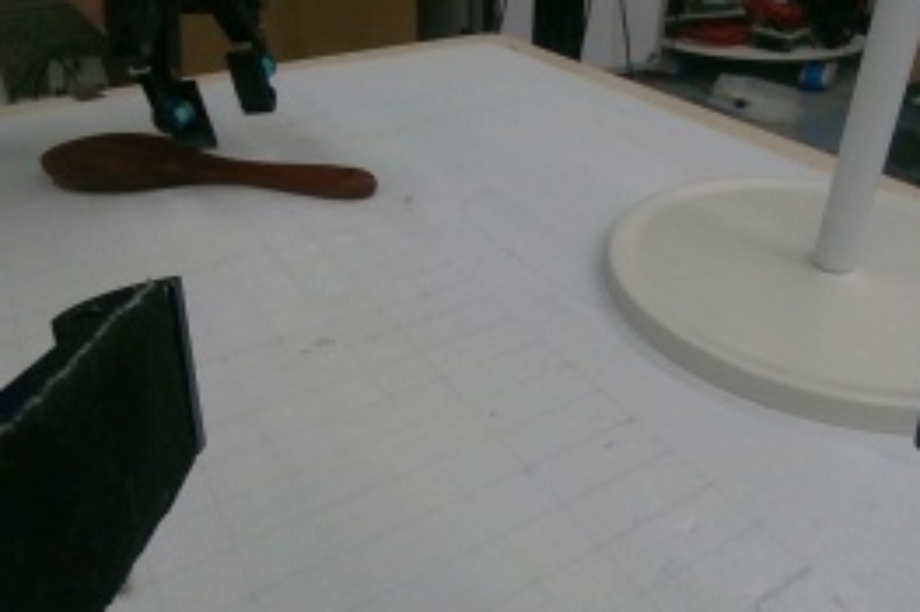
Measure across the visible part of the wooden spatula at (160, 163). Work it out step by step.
True span ≈ 20.1 cm
Endpoints: (43, 160), (361, 169)
Apparent span = √((361 − 43)² + (169 − 160)²) = 318 px
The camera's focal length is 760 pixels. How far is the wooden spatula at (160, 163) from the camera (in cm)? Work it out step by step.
Distance from the camera = focal length × true span / apparent span = 760 × 20.1 / 318 = 48.0 cm
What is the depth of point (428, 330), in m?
0.33
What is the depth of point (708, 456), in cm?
26.1
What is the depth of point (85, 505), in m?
0.07
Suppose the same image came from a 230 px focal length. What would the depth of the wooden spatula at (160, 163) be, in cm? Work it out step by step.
Distance from the camera = focal length × true span / apparent span = 230 × 20.1 / 318 = 14.5 cm
